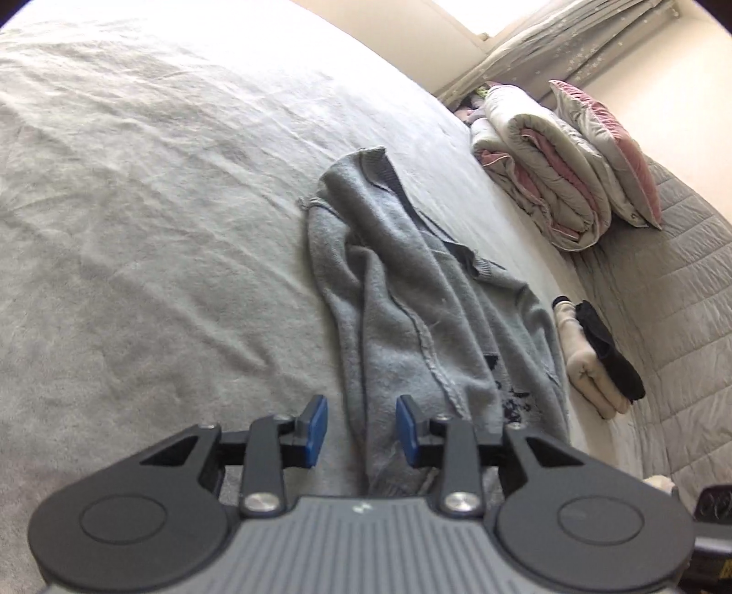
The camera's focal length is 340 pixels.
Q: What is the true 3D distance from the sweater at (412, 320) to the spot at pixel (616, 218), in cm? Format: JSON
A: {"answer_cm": 123.8}
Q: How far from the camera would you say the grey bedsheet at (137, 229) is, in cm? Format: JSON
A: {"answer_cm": 14.6}
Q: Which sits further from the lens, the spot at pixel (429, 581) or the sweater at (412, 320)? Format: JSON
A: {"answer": "sweater at (412, 320)"}
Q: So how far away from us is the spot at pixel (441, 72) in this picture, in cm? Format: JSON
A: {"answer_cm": 177.7}
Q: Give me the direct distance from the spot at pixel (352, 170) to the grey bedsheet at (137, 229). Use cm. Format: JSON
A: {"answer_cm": 16.5}
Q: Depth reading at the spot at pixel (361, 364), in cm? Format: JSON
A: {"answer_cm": 19.1}
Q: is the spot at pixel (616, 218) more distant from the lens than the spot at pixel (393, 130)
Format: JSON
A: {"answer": true}
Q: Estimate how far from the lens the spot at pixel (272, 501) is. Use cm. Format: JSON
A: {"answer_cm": 6.1}
